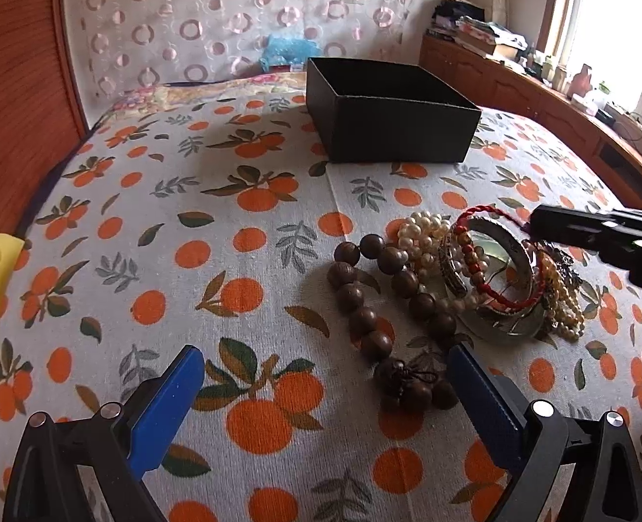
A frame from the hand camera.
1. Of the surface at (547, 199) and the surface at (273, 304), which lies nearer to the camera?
surface at (273, 304)
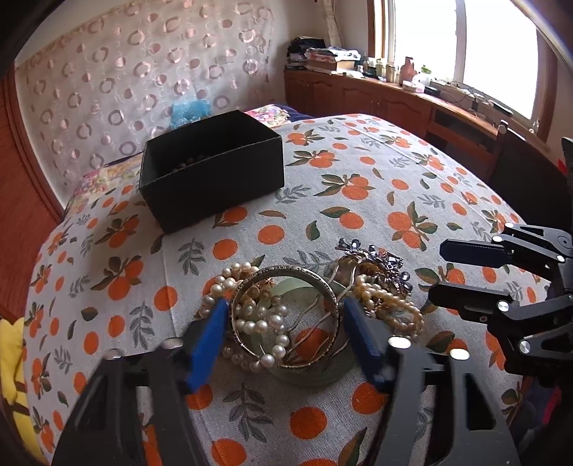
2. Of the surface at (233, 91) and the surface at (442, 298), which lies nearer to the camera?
surface at (442, 298)
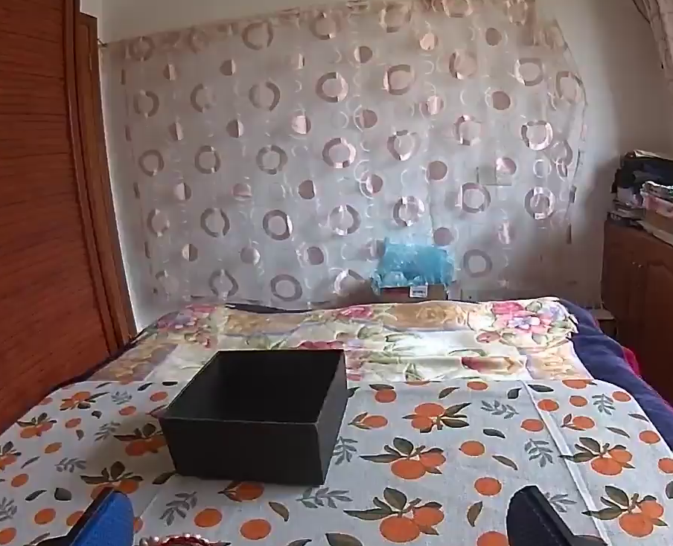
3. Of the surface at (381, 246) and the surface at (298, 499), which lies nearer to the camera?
surface at (298, 499)
